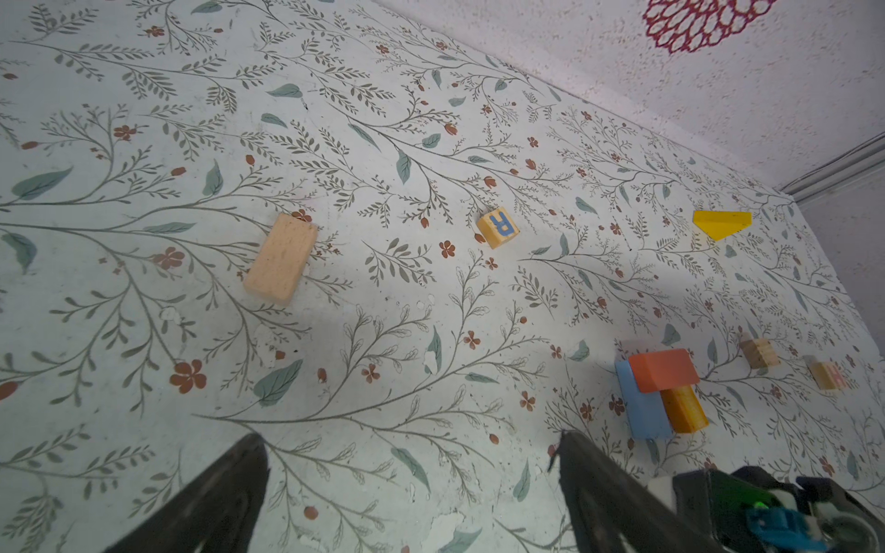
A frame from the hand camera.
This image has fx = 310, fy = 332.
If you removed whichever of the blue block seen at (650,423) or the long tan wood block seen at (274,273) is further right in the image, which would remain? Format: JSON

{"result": "the long tan wood block"}

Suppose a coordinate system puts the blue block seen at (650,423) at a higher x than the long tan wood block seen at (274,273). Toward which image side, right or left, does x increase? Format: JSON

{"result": "right"}

